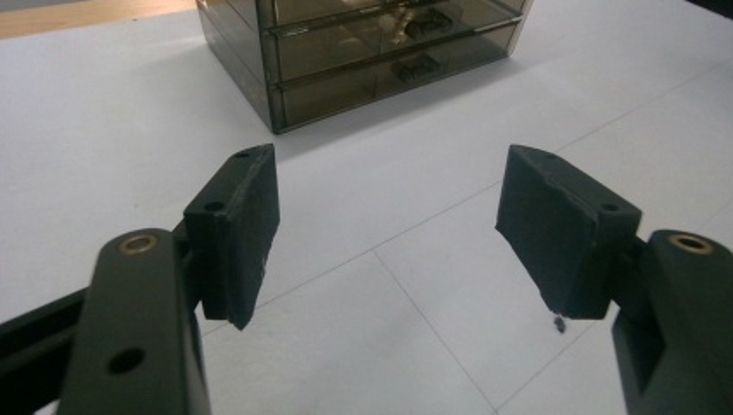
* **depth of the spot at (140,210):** 20 cm
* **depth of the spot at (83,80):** 26 cm
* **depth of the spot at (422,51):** 27 cm
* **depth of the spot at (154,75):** 28 cm
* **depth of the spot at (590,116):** 29 cm
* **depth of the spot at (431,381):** 16 cm
